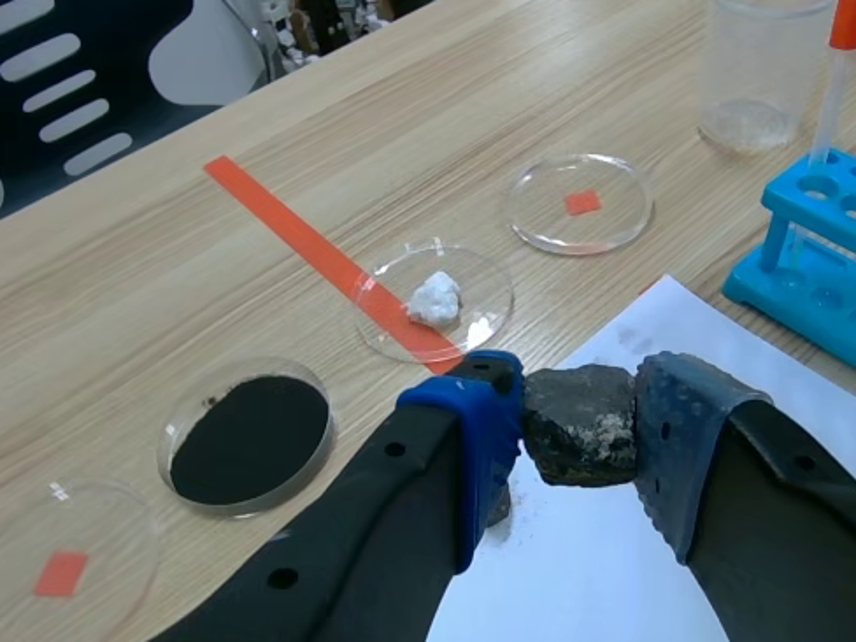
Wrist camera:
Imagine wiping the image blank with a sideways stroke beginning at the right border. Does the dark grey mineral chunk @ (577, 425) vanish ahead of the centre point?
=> yes
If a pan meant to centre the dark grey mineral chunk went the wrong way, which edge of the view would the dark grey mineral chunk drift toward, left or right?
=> right
